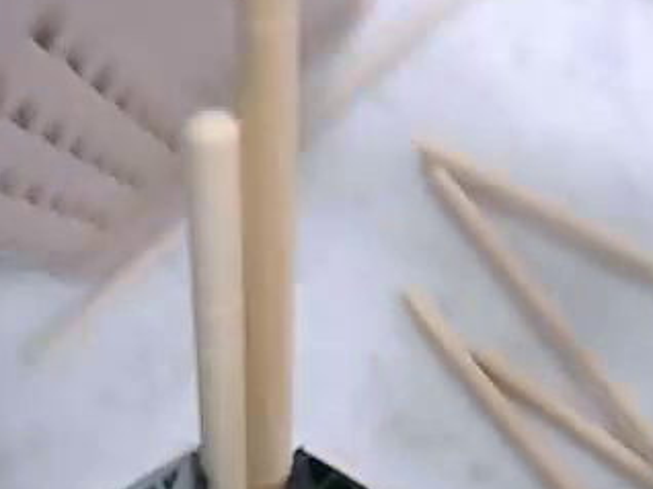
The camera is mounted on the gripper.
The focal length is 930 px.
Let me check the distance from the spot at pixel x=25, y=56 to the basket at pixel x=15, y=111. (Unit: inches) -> Best guess: 0.6 in.
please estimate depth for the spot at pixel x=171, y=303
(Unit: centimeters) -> Roughly 29.2 cm.
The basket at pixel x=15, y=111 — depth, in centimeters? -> Around 18.1 cm.
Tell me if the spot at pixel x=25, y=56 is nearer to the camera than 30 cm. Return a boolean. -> true
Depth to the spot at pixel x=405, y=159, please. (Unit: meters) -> I'd estimate 0.288 m.
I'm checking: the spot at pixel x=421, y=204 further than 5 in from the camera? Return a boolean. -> true
